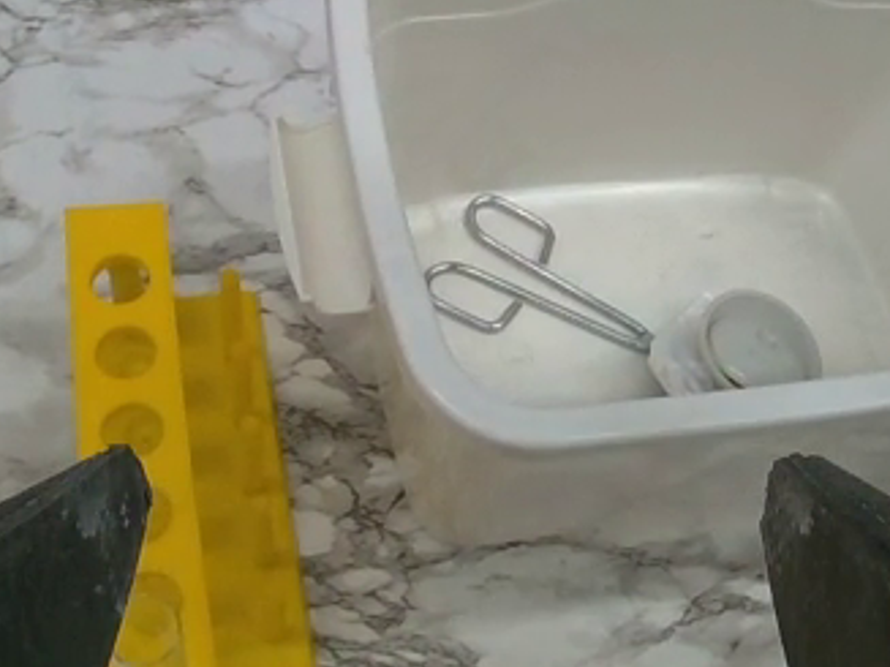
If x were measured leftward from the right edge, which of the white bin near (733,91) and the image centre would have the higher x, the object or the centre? The centre.
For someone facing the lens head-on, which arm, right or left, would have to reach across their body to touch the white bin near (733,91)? Right.
